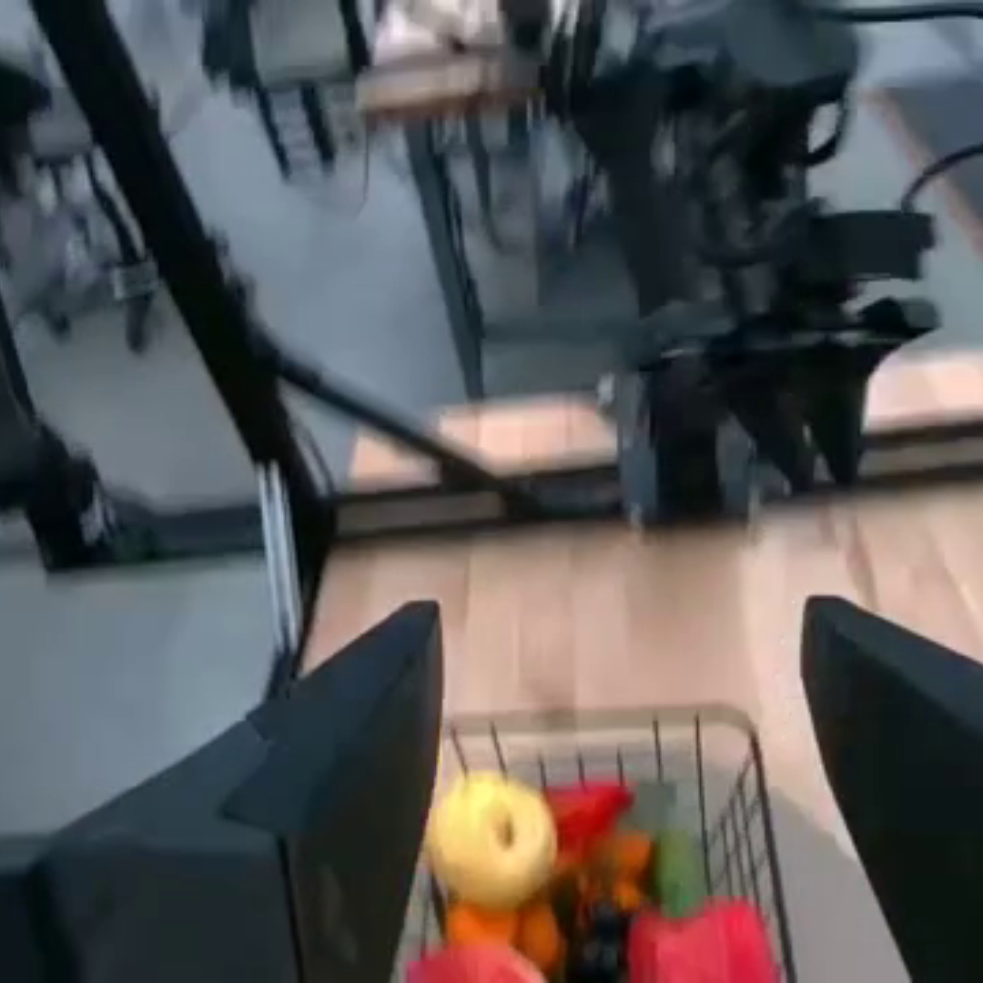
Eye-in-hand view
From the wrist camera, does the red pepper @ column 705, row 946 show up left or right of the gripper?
right
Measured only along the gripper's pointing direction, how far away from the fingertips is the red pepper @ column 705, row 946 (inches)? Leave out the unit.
8.9
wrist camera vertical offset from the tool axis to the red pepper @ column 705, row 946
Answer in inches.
down: 12.0
